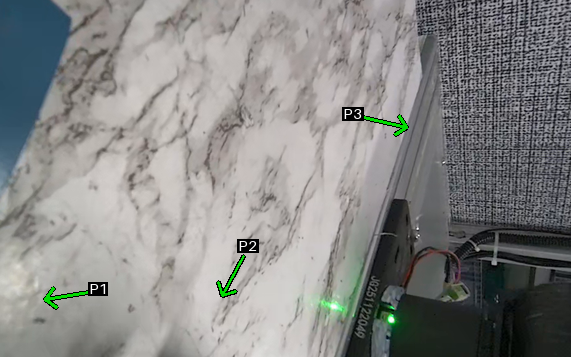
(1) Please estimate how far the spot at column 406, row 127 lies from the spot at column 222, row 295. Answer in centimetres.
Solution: 27.6
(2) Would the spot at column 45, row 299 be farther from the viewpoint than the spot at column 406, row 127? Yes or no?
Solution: no
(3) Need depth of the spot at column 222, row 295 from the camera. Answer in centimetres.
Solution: 14.3
